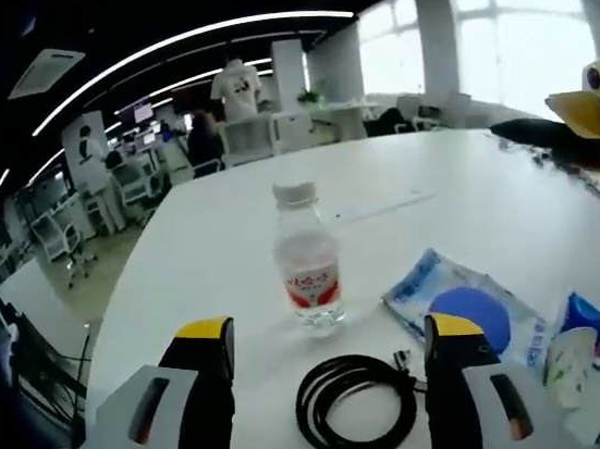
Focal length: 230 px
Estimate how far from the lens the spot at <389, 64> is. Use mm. 2871 millimeters.
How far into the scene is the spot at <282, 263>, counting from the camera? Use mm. 183 millimeters.
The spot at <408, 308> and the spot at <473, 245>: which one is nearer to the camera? The spot at <408, 308>.
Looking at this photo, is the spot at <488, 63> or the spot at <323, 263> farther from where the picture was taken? The spot at <488, 63>.
